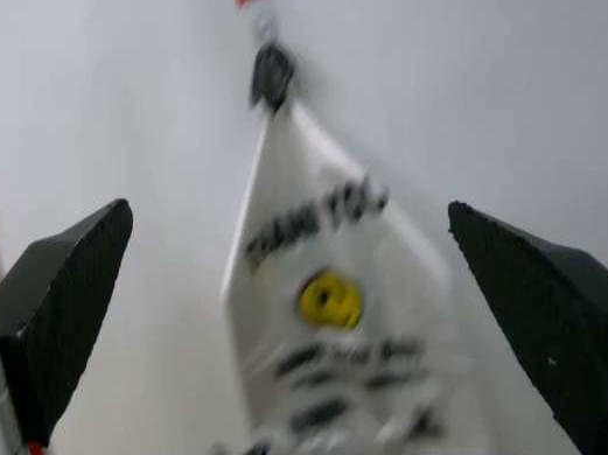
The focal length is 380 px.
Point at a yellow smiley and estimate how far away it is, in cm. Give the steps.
Pixel: (330, 301)
Opposite edges: (303, 287), (361, 315)
Span in the image = sqrt((361 - 303)^2 + (315 - 287)^2) = 64 px
True span: about 8.5 cm
Distance = focal length * true span / span in the image = 380 * 8.5 / 64 = 50.5 cm
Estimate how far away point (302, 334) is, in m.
0.54
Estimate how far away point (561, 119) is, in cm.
37.5
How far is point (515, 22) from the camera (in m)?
0.38
